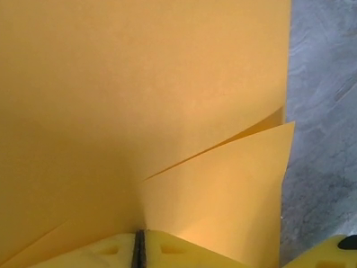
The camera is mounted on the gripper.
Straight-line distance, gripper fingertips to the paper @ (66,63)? 2.1 in
